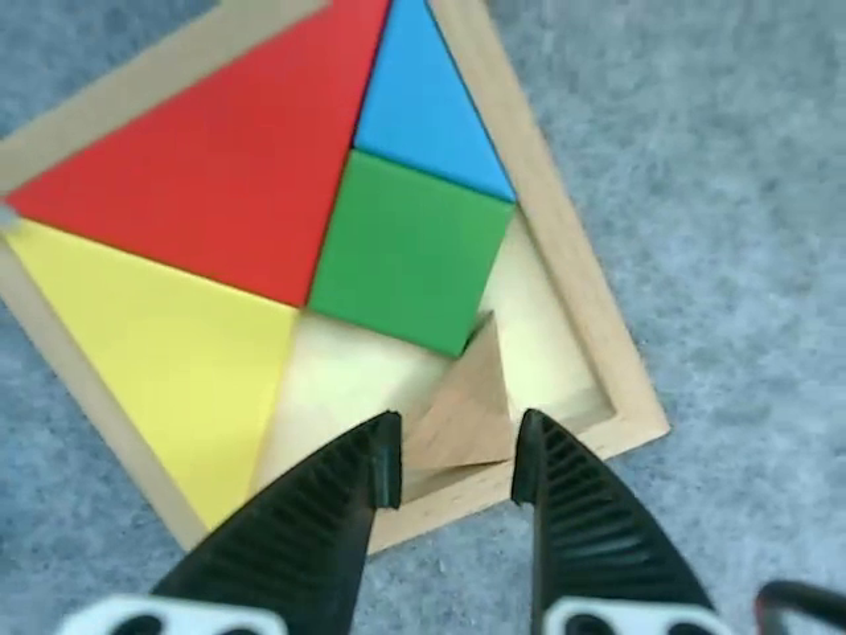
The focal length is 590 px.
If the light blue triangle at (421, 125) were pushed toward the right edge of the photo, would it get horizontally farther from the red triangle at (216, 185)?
yes
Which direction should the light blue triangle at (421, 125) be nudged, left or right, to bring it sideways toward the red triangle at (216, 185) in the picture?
left
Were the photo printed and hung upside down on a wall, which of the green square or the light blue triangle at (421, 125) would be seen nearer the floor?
the light blue triangle
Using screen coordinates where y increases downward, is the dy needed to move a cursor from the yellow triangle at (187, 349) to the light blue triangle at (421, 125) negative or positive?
negative
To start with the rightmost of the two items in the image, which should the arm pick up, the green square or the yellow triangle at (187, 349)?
the green square
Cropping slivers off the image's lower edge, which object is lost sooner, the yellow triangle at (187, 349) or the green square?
the yellow triangle
